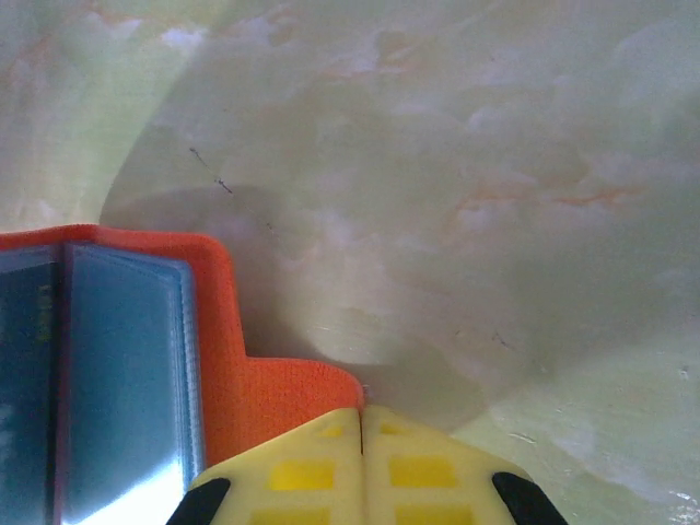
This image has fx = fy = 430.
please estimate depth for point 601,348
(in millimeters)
Approximately 84 mm.
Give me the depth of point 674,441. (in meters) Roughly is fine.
I'd say 0.08 m.
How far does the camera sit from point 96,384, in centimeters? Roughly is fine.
Approximately 11 cm.
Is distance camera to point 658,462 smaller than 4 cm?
No.
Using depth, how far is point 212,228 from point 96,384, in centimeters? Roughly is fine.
I'd say 5 cm.
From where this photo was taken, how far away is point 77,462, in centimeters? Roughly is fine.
Around 11 cm.
